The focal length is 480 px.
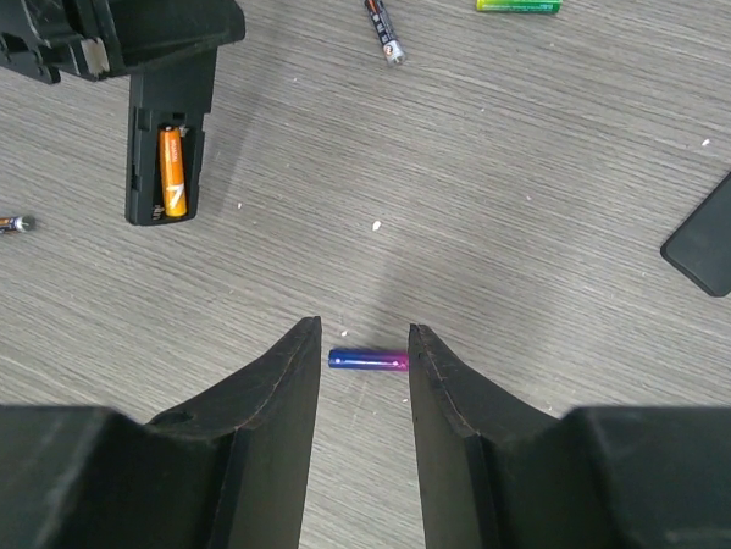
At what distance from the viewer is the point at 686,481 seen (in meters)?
0.031

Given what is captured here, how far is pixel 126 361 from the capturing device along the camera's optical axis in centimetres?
28.6

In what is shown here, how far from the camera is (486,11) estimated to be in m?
0.254

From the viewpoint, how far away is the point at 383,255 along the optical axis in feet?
0.859

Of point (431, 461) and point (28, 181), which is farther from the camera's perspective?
point (28, 181)

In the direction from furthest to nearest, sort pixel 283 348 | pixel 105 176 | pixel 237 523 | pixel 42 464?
pixel 105 176, pixel 283 348, pixel 237 523, pixel 42 464

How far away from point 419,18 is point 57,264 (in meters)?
0.258

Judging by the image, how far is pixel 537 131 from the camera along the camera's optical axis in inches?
9.83

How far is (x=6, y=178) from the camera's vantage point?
29.9 cm

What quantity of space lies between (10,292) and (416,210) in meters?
0.257

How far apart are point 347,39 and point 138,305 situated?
7.71 inches

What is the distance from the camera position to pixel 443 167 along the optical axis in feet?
0.844

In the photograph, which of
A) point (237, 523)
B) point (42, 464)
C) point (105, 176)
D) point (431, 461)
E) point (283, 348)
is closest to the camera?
point (42, 464)

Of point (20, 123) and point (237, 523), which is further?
point (20, 123)

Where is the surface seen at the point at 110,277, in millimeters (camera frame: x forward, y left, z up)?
(288, 153, -2)

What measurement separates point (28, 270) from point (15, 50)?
0.607 ft

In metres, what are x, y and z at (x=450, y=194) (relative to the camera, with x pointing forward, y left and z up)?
(0.256, -0.046, 0.043)

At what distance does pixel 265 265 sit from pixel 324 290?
3.7cm

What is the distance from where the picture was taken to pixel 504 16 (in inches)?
9.95

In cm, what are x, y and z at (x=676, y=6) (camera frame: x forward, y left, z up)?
(24.0, -15.9, 13.6)

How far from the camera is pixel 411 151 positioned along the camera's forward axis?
0.853ft

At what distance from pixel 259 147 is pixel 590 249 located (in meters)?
0.189
